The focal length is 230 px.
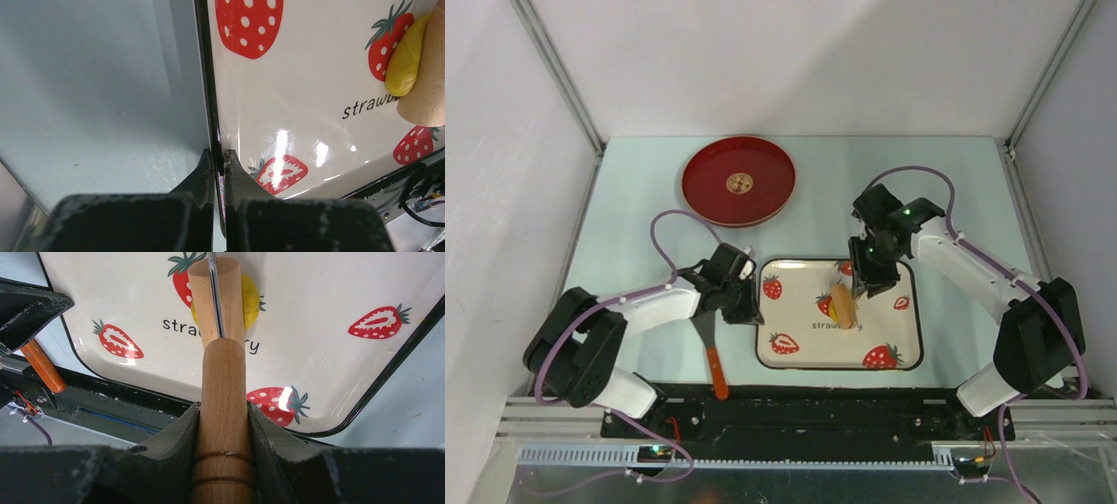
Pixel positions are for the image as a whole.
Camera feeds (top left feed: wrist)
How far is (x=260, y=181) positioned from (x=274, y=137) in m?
0.042

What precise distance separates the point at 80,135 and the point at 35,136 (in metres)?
0.018

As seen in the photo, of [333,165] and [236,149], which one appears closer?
[236,149]

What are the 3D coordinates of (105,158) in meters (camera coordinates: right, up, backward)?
(-0.065, -0.018, -0.124)

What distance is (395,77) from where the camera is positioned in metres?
0.179

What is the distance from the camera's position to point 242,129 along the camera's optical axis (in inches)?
5.94

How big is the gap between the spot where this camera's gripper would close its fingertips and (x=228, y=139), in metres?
0.011

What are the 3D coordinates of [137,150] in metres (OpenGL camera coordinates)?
(-0.049, -0.014, -0.129)

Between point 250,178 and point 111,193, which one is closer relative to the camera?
point 250,178

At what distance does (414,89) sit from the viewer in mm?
182

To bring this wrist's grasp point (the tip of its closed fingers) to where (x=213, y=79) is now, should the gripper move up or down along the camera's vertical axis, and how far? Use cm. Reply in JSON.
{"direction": "up", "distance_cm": 4.4}

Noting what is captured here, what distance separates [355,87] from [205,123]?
126mm

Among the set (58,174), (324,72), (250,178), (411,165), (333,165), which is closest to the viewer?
(250,178)

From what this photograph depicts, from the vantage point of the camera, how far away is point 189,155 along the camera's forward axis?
0.147 metres

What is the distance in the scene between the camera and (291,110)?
0.530 ft

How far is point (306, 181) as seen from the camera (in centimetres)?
21.5

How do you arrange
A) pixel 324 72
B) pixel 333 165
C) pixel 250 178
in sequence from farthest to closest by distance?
pixel 333 165
pixel 324 72
pixel 250 178

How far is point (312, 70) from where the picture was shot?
15.2cm

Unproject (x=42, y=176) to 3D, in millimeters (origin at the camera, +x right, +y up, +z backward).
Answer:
(-93, -26, -114)

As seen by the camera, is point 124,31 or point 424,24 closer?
point 124,31

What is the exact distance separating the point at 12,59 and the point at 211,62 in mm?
82

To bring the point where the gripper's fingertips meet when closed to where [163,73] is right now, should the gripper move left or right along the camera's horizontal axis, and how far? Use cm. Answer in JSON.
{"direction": "left", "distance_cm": 2.9}

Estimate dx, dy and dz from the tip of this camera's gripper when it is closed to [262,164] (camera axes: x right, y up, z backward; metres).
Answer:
(0.032, -0.010, -0.027)

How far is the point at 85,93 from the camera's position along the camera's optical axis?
0.104 meters

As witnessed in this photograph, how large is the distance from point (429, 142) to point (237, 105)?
0.306 metres

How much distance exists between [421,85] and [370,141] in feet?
0.236

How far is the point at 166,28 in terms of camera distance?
0.345 ft
